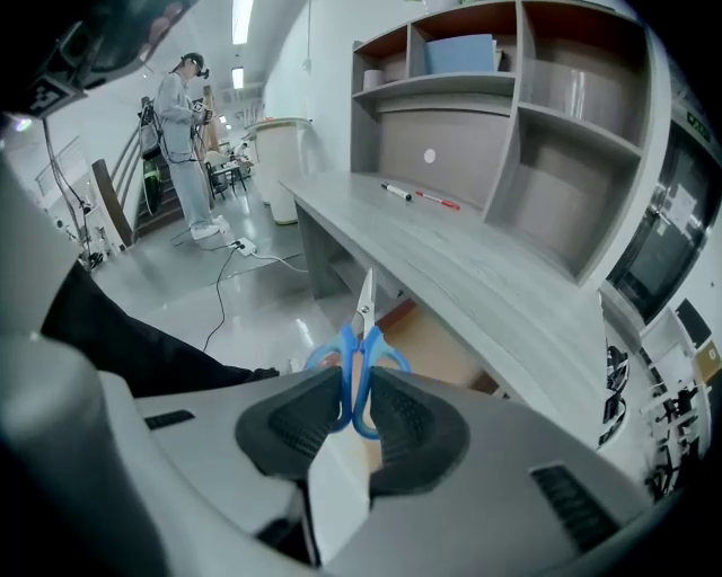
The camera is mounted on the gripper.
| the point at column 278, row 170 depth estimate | 100 centimeters. |
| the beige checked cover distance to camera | Not in view. |
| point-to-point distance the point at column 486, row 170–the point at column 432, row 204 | 22 centimeters. |
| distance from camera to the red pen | 39 centimeters. |
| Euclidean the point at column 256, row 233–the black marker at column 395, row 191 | 117 centimeters. |
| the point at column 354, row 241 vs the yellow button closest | Not found. |
